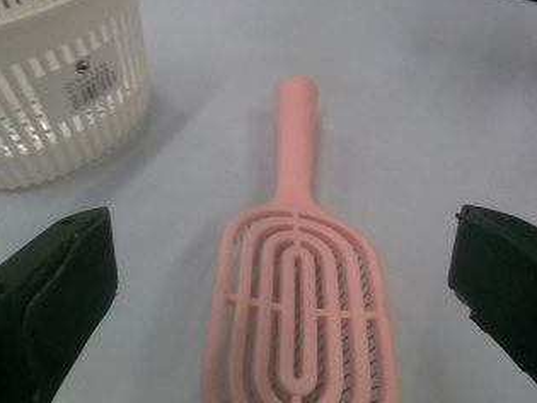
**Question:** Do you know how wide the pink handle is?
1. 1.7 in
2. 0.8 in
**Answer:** 2

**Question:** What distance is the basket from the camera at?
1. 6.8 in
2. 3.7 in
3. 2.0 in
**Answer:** 1

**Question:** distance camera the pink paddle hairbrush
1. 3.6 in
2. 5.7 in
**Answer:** 2

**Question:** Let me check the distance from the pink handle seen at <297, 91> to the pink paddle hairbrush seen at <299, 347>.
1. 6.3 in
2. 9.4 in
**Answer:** 1

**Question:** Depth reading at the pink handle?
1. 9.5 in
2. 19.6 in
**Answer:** 1

